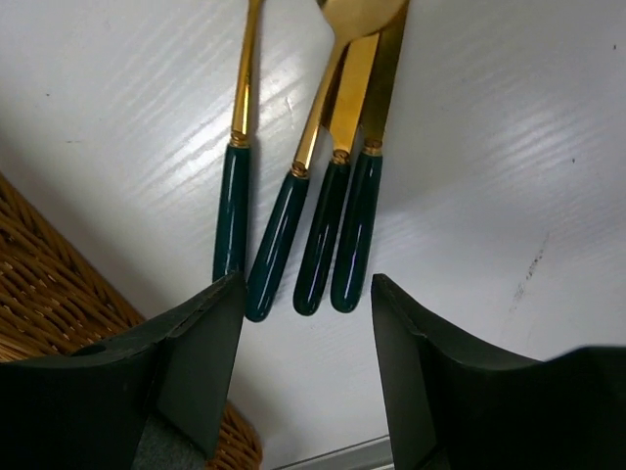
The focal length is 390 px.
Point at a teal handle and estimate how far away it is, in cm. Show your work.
Pixel: (270, 261)
Opposite edges: (261, 243), (289, 252)
Apparent span = √((289 - 261)² + (252 - 243)²) = 29 px
Actual span ≈ 1.3 cm
Depth = focal length × actual span / apparent span = 390 × 1.3 / 29 = 17.5 cm
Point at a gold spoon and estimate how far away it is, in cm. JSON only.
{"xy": [353, 20], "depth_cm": 13.2}
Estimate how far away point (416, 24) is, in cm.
13.4
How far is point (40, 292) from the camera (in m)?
0.183
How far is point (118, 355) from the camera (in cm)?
7.1
